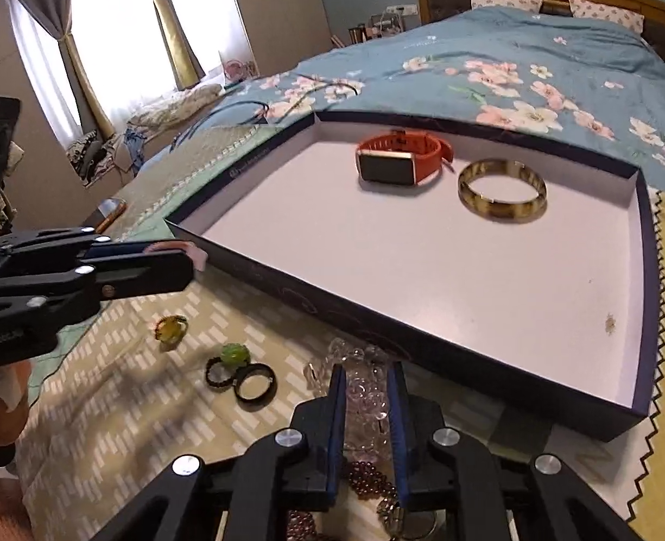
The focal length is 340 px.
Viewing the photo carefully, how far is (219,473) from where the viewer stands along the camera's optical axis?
0.07 metres

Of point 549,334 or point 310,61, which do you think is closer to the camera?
point 549,334

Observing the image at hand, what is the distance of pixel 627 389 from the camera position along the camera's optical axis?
3.47 inches

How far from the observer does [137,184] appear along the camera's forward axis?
16.00 inches

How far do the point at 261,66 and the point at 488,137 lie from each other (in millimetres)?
2468

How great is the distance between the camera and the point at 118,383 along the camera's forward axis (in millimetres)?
171

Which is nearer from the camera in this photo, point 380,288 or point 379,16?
point 380,288

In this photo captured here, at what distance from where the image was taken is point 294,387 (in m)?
0.14

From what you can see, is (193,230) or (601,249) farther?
(193,230)

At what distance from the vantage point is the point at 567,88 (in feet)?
1.75

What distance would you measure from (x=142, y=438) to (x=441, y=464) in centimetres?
15.5

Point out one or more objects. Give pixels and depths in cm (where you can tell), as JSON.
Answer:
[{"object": "green ring", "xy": [235, 353]}, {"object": "phone", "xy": [110, 211], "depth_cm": 35.4}, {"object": "clear bead bracelet", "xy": [362, 396]}, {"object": "tortoiseshell bangle", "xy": [502, 189]}, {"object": "yellow ring", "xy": [171, 329]}, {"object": "dark blue tray", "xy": [417, 339], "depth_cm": 11.8}]

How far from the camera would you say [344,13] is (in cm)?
216.5

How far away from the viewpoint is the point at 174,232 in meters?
0.23

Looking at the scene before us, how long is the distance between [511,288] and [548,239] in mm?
48

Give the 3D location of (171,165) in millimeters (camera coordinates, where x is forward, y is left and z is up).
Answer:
(411, 226, 147)

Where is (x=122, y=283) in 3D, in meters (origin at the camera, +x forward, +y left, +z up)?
(0.115, 0.084, -0.004)

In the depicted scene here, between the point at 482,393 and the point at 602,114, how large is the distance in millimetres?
694
